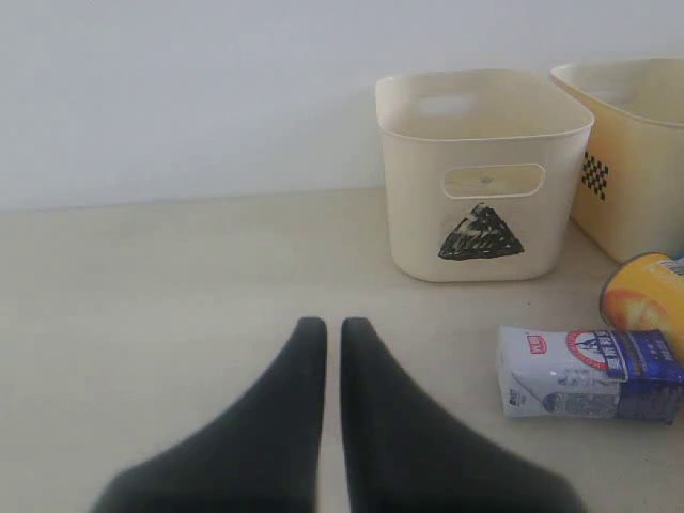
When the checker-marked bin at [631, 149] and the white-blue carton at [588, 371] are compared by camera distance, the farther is the checker-marked bin.
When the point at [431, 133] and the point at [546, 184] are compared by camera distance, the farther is the point at [431, 133].
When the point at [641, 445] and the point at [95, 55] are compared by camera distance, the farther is the point at [95, 55].
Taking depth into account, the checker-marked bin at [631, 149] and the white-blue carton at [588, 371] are 0.221 m apart.
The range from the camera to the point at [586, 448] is 0.324 m.
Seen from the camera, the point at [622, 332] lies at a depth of 0.340 m.
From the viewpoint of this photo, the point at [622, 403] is 0.333 m away.
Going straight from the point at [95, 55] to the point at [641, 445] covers 0.633 m.
